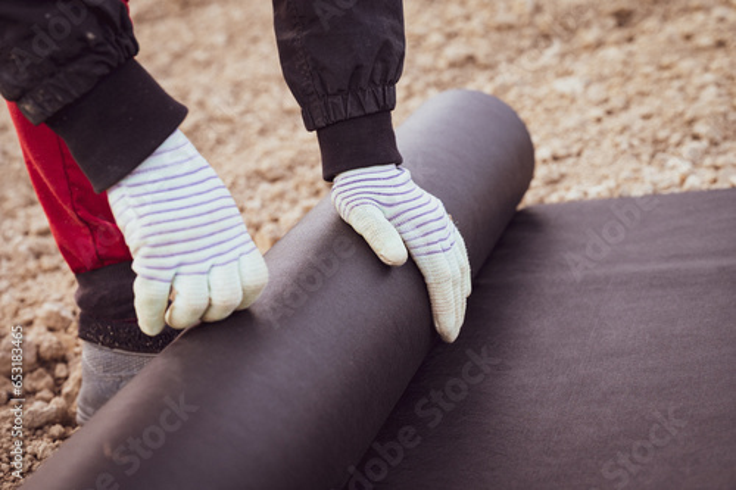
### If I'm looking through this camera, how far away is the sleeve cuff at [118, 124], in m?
Approximately 0.765 metres.

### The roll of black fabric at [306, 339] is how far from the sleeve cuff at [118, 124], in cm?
Approximately 22.3 centimetres.

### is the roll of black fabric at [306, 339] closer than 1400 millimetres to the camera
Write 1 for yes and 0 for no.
1

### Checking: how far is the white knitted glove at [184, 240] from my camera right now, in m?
Approximately 0.772 metres.

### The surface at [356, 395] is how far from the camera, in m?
Approximately 0.835 metres.

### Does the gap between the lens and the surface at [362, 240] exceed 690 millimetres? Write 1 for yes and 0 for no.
1

